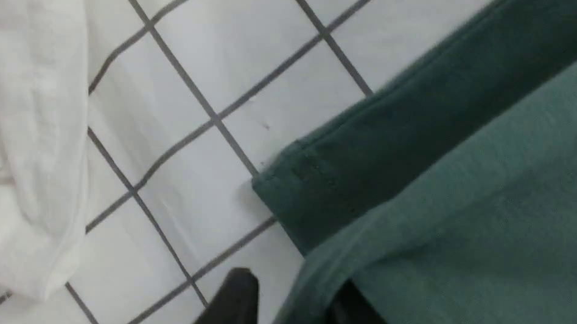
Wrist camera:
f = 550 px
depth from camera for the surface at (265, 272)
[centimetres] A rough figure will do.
19 cm
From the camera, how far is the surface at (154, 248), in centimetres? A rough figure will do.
20 cm
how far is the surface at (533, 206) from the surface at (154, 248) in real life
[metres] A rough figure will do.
0.13 m
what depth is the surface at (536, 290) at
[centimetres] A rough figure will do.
15 cm
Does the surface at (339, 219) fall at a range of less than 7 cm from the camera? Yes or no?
no
